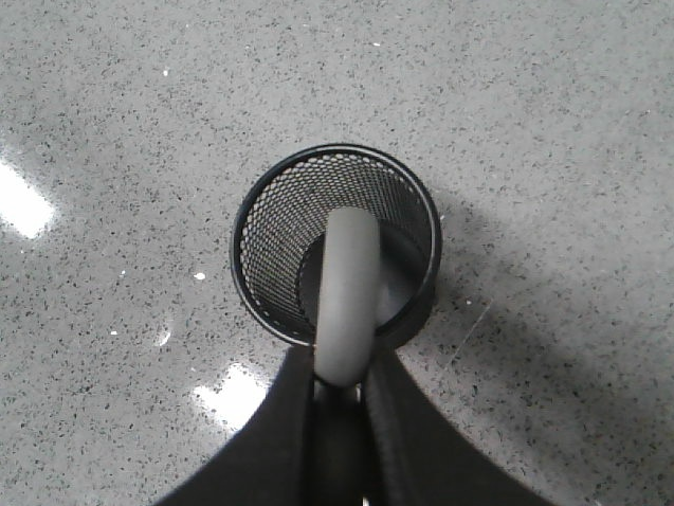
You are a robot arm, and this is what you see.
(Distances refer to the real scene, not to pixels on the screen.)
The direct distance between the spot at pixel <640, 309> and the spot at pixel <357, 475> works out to 24.1 cm.
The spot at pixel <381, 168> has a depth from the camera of 22.7 cm.
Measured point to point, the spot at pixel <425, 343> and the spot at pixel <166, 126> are 22.5 cm apart.
